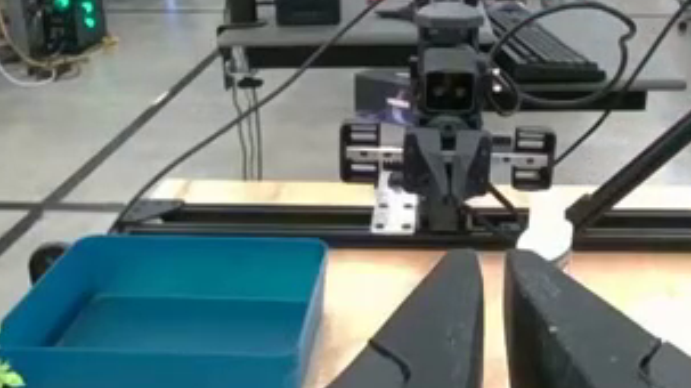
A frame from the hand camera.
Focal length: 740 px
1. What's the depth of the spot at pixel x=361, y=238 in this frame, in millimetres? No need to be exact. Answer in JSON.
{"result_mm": 854}
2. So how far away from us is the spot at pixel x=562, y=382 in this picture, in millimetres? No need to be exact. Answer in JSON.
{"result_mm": 76}
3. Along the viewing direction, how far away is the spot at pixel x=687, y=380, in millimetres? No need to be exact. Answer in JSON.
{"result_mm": 64}
